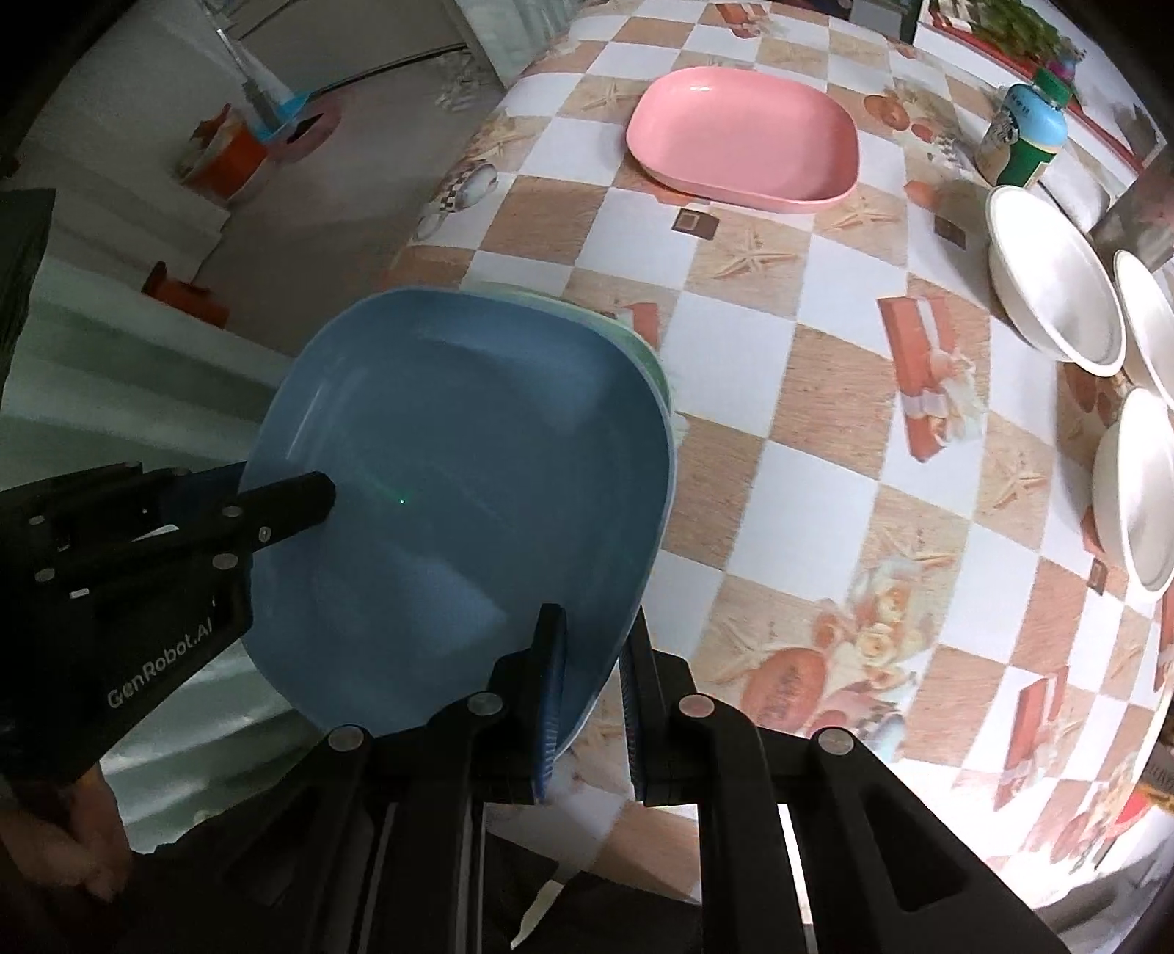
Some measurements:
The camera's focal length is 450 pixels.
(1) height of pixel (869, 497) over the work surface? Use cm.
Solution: It's 0.0cm up.
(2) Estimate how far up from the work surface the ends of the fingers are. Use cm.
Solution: The tips are 7.8cm up.
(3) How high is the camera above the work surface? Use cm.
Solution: It's 20.7cm up.
